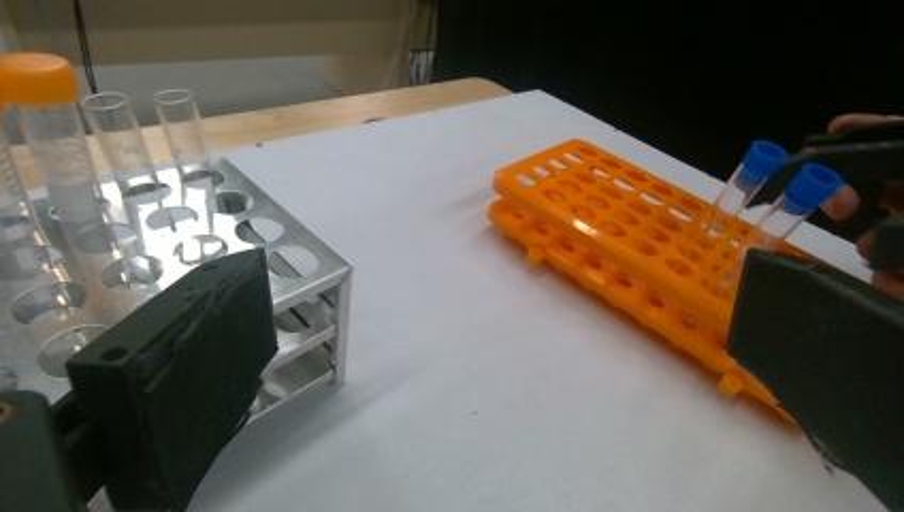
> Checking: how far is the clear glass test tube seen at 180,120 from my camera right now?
7.3 inches.
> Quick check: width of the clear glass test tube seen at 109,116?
0.6 inches.
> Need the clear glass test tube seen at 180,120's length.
1.3 inches.
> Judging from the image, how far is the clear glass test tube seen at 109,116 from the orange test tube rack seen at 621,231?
10.5 inches.
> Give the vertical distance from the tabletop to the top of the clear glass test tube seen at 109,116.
4.5 inches.
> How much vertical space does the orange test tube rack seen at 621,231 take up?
1.9 inches.
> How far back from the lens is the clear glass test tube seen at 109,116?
6.5 inches.
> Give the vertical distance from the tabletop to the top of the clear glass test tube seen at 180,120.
4.4 inches.
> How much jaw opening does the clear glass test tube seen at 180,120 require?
0.6 inches.
